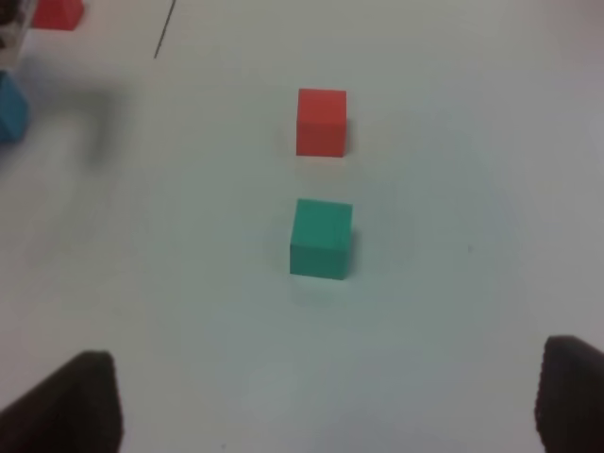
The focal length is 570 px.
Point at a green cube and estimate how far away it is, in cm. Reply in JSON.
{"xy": [321, 238], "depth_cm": 38.7}
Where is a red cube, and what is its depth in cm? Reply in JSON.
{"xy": [321, 120], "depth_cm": 46.2}
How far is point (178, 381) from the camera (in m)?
0.363
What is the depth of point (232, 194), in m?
0.462
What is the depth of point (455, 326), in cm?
39.8
